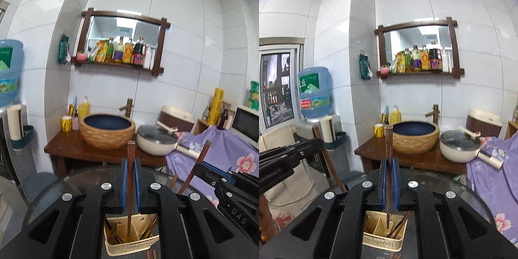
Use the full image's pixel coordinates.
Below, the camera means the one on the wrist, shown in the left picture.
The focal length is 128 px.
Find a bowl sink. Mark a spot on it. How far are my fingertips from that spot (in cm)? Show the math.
Where the fingertips would meet: at (131, 162), depth ≈ 13.1 cm
Bowl sink: at (107, 132), depth ≈ 70.2 cm
Forward = object depth - fingertip depth = 70.2 - 13.1 = 57.1 cm
Right of the fingertips ≈ -13.3 cm
Down from the fingertips ≈ -1.3 cm
Total distance = √(forward² + right² + down²) = √(57.1² + (-13.3)² + (-1.3)²) = 58.6 cm
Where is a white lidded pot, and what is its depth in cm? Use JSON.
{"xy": [157, 140], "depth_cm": 76.1}
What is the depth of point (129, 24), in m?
0.833
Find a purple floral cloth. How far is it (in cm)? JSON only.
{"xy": [235, 155], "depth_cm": 66.3}
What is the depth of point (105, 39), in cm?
86.2
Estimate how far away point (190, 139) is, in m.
0.851
